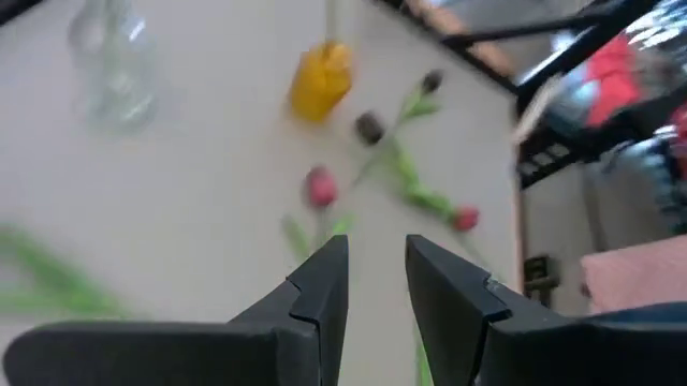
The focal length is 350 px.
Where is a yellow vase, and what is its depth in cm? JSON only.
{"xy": [323, 80], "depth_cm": 42.1}
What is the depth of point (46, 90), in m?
0.339
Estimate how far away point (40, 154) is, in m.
0.312
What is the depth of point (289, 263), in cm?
37.7
